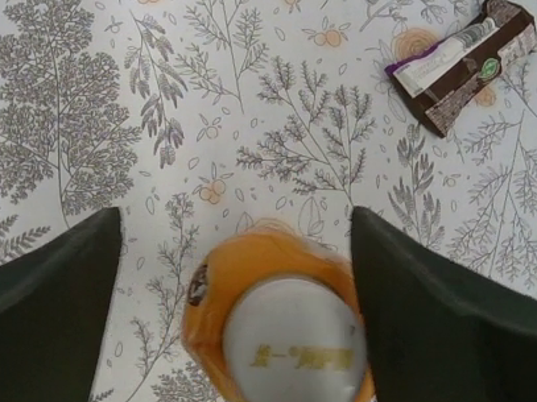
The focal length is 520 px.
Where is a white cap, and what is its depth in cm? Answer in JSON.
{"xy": [296, 357], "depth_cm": 12.0}
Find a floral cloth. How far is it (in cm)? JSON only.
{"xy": [152, 23], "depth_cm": 35.7}
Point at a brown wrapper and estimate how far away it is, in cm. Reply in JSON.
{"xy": [440, 104], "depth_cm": 35.2}
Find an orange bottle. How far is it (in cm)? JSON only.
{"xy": [272, 319], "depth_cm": 12.3}
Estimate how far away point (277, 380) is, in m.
0.119
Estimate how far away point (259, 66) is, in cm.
36.1
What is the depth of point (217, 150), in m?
0.343
